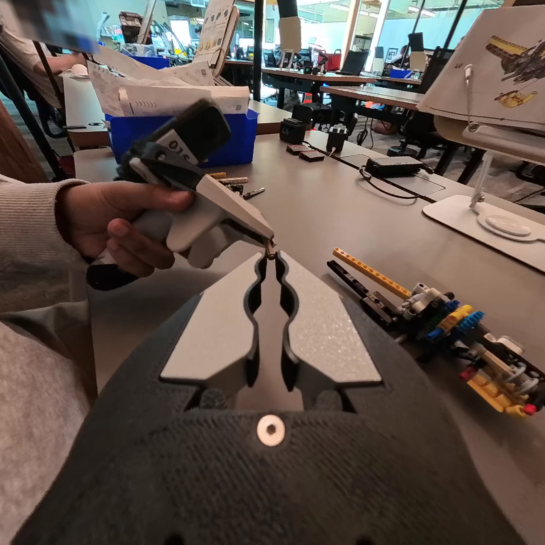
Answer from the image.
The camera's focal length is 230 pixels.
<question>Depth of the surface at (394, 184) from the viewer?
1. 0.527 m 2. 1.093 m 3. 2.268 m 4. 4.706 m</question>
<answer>1.</answer>
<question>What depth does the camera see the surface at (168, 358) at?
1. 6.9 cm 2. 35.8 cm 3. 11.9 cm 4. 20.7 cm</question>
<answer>1.</answer>
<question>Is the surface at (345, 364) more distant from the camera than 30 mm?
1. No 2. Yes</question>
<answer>2.</answer>
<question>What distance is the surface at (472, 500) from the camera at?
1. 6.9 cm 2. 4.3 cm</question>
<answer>2.</answer>
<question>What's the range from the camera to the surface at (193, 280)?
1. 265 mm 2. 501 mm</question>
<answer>1.</answer>
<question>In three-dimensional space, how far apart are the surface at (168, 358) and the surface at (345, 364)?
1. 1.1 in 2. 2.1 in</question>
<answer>2.</answer>
